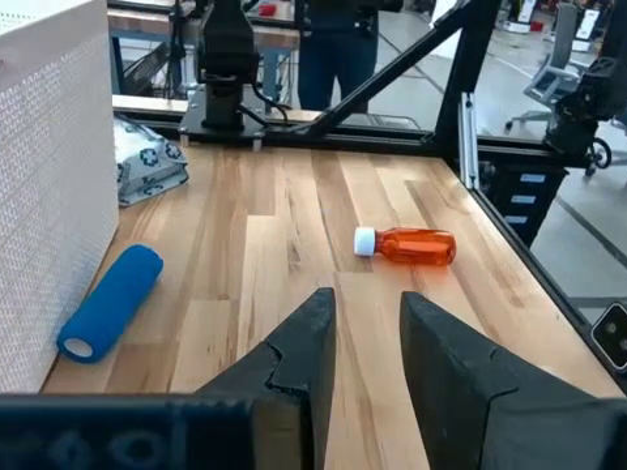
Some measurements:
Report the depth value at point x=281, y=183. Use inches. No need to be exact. 23
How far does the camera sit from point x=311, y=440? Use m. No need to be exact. 0.07
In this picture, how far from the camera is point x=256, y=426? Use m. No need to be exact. 0.04
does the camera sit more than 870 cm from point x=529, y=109 no
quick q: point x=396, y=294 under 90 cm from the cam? yes
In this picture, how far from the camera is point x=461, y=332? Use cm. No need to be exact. 8
